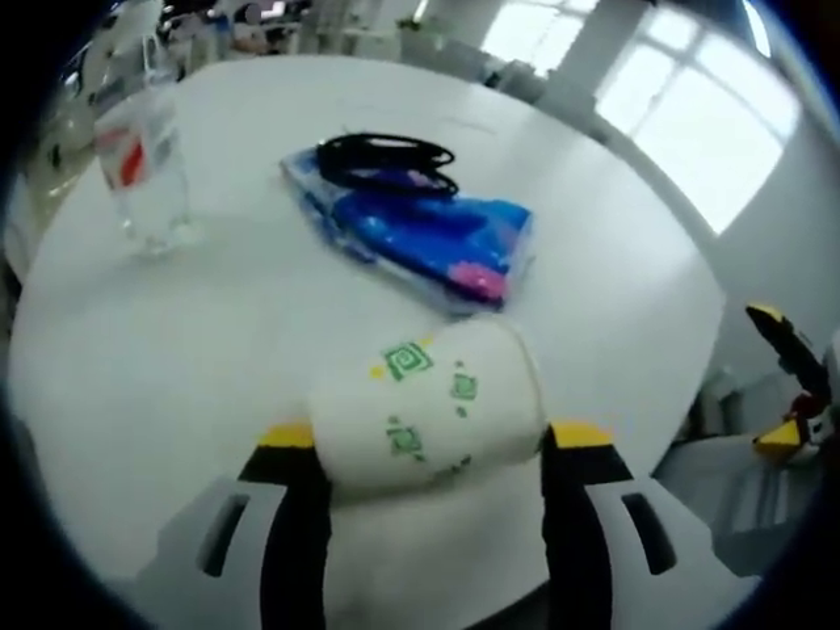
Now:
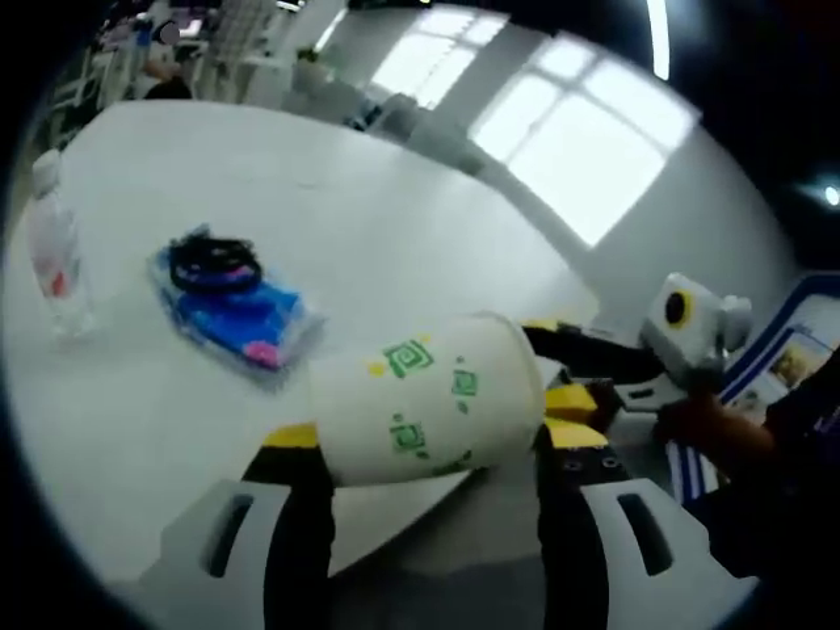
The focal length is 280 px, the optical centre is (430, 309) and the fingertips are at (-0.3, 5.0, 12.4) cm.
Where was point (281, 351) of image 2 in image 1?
[510, 279]
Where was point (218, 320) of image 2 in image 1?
[400, 233]
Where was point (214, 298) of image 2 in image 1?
[395, 203]
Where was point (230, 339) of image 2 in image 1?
[421, 257]
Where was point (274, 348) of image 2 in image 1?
[499, 275]
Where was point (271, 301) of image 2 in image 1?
[479, 215]
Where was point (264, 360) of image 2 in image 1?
[484, 289]
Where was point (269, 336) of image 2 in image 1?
[486, 259]
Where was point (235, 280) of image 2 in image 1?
[424, 184]
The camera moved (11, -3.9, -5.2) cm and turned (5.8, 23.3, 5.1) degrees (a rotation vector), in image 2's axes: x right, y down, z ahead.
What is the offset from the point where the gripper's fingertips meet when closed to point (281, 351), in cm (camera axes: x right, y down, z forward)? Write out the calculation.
In image 1: (510, 279)
Lens distortion: too large to triangulate
Depth ≈ 22.5 cm
Right of the camera ≈ -13.5 cm
Down from the camera ≈ 3.8 cm
From the fingertips = (right, down, depth) - fingertips = (-13.5, 3.8, 22.5) - (-0.3, 5.0, 12.4) = (-13.2, -1.2, 10.1) cm
Between the fingers? no
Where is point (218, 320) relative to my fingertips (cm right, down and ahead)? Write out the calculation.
In image 1: (400, 233)
Lens distortion: too large to triangulate
Depth ≈ 20.9 cm
Right of the camera ≈ -20.2 cm
Down from the camera ≈ 1.1 cm
From the fingertips = (right, down, depth) - fingertips = (-20.2, 1.1, 20.9) - (-0.3, 5.0, 12.4) = (-19.9, -3.9, 8.5) cm
Between the fingers? no
